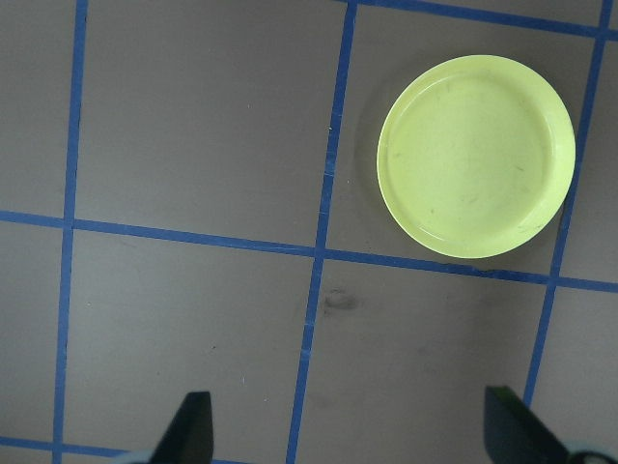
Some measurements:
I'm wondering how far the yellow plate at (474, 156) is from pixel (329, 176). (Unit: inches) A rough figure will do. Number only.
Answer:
6
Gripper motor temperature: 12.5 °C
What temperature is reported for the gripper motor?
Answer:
12.5 °C
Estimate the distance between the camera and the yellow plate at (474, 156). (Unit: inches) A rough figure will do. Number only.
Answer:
17
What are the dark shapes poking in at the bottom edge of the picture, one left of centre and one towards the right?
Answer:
They appear to be the fingers of the gripper.
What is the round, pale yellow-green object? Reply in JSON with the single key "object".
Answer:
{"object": "plate"}
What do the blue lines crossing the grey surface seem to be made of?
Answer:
They seem to be made of blue adhesive tape.
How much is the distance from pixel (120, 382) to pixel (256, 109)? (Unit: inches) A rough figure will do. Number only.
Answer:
12
